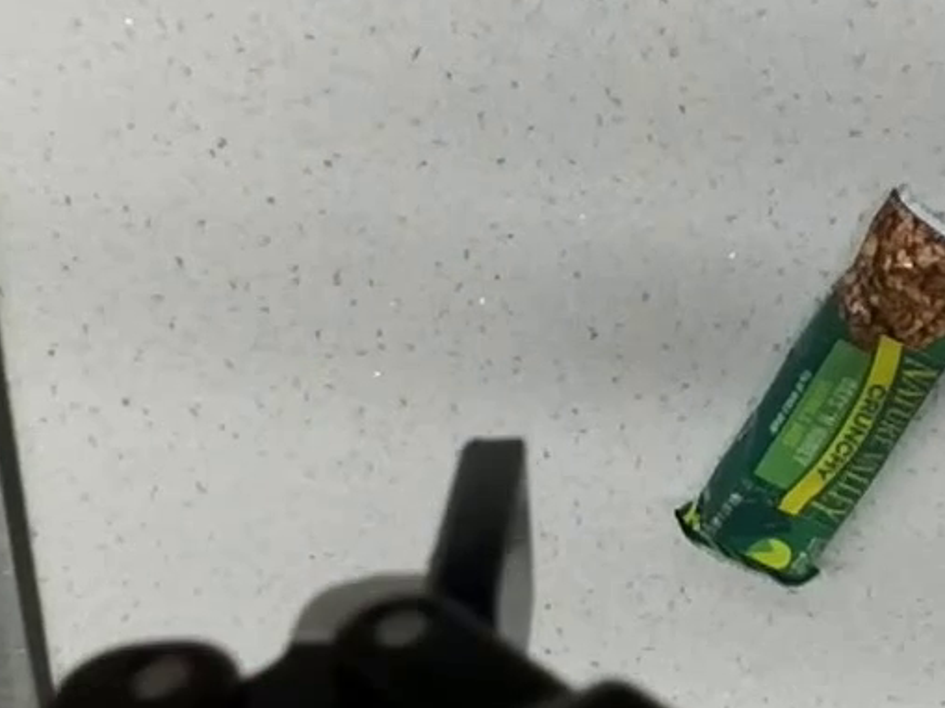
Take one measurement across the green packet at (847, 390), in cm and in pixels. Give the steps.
Physical size ~ 4.3 cm
Endpoints: (790, 352), (905, 429)
Size in the image = sqrt((905 - 790)**2 + (429 - 352)**2) = 138 px
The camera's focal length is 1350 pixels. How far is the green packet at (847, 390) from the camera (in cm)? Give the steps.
Distance from the camera = focal length * physical size / size in the image = 1350 * 4.3 / 138 = 42.1 cm
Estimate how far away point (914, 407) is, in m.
0.414
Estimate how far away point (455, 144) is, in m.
0.400
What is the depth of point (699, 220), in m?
0.410
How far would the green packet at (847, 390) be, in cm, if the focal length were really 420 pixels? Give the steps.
Distance from the camera = focal length * physical size / size in the image = 420 * 4.3 / 138 = 13.1 cm
